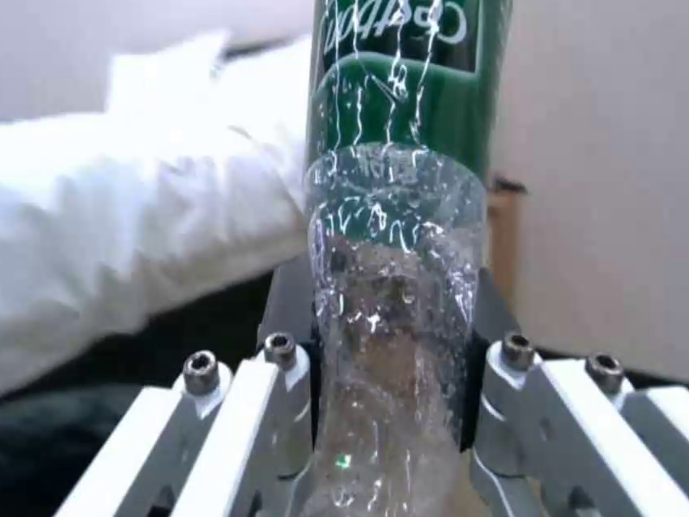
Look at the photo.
<question>Determine whether point (23, 262) is positioned at a distance of less than 1100 mm from the camera. Yes or no?</question>
<answer>yes</answer>
<question>Is the separation between point (198, 313) and the camera under 1000 mm? Yes or no?</question>
<answer>yes</answer>
<question>From the camera, how far is point (296, 85)?</question>
<answer>roughly 1312 mm</answer>
<question>Q: distance between point (82, 310) and point (296, 85)?</question>
<answer>roughly 940 mm</answer>
<question>In terms of distance to the camera, which is greater: point (82, 310) or point (618, 292)?</question>
<answer>point (618, 292)</answer>
<question>What's the z-distance of point (240, 218) from the camera?</question>
<answer>roughly 794 mm</answer>
